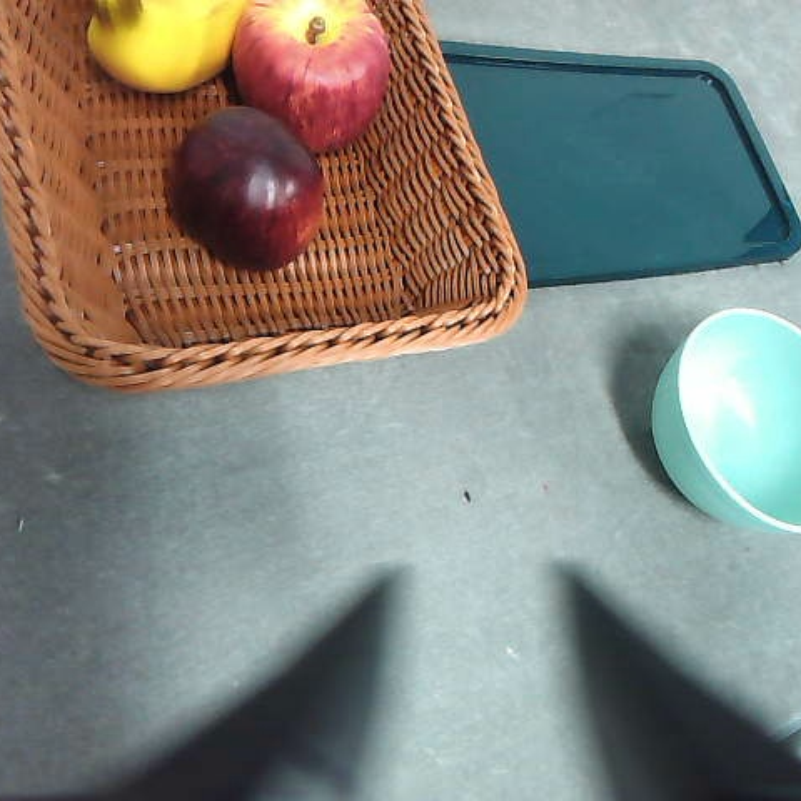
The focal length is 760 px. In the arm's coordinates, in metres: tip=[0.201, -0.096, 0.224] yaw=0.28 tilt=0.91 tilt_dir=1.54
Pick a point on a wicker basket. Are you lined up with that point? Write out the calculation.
Wicker basket: at (438, 319)
Spot straight below the gripper: (290, 716)
Error right in the image ≈ 0.033 m
Error up in the image ≈ 0.145 m
Image right, in the arm's axes = (cos(yaw), sin(yaw)) = (cos(0.28), sin(0.28)) = (0.961, 0.276)
Image up, in the arm's axes = (-sin(yaw), cos(yaw)) = (-0.276, 0.961)
Move = error right × image right + error up × image up = 0.033 × (0.961, 0.276) + 0.145 × (-0.276, 0.961) = (-0.008, 0.148) m
New position = tip + move = (0.201, -0.096) + (-0.008, 0.148) = (0.193, 0.052) m
Distance to move = √((-0.008)² + 0.148²) = 0.148 m
Lined up (within 0.02 m)? 0.148 ≥ 0.02, so no
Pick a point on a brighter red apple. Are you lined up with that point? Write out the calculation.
Brighter red apple: at (314, 69)
Spot straight below the gripper: (290, 716)
Error right in the image ≈ -0.030 m (measured parallel to the ground, though from here the point appears right of the landing spot)
Error up in the image ≈ 0.246 m
Image right, in the arm's axes = (cos(yaw), sin(yaw)) = (cos(0.28), sin(0.28)) = (0.961, 0.276)
Image up, in the arm's axes = (-sin(yaw), cos(yaw)) = (-0.276, 0.961)
Move = error right × image right + error up × image up = -0.030 × (0.961, 0.276) + 0.246 × (-0.276, 0.961) = (-0.097, 0.228) m
New position = tip + move = (0.201, -0.096) + (-0.097, 0.228) = (0.104, 0.132) m
Distance to move = √((-0.097)² + 0.228²) = 0.248 m
Lined up (within 0.02 m)? 0.248 ≥ 0.02, so no
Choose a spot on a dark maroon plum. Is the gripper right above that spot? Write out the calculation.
Dark maroon plum: at (247, 186)
Spot straight below the gripper: (290, 716)
Error right in the image ≈ -0.048 m
Error up in the image ≈ 0.183 m
Image right, in the arm's axes = (cos(yaw), sin(yaw)) = (cos(0.28), sin(0.28)) = (0.961, 0.276)
Image up, in the arm's axes = (-sin(yaw), cos(yaw)) = (-0.276, 0.961)
Move = error right × image right + error up × image up = -0.048 × (0.961, 0.276) + 0.183 × (-0.276, 0.961) = (-0.097, 0.163) m
New position = tip + move = (0.201, -0.096) + (-0.097, 0.163) = (0.104, 0.067) m
Distance to move = √((-0.097)² + 0.163²) = 0.190 m
Lined up (within 0.02 m)? 0.190 ≥ 0.02, so no
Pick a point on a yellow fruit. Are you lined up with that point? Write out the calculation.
Yellow fruit: at (161, 40)
Spot straight below the gripper: (290, 716)
Error right in the image ≈ -0.089 m
Error up in the image ≈ 0.239 m
Image right, in the arm's axes = (cos(yaw), sin(yaw)) = (cos(0.28), sin(0.28)) = (0.961, 0.276)
Image up, in the arm's axes = (-sin(yaw), cos(yaw)) = (-0.276, 0.961)
Move = error right × image right + error up × image up = -0.089 × (0.961, 0.276) + 0.239 × (-0.276, 0.961) = (-0.151, 0.205) m
New position = tip + move = (0.201, -0.096) + (-0.151, 0.205) = (0.050, 0.109) m
Distance to move = √((-0.151)² + 0.205²) = 0.255 m
Lined up (within 0.02 m)? 0.255 ≥ 0.02, so no
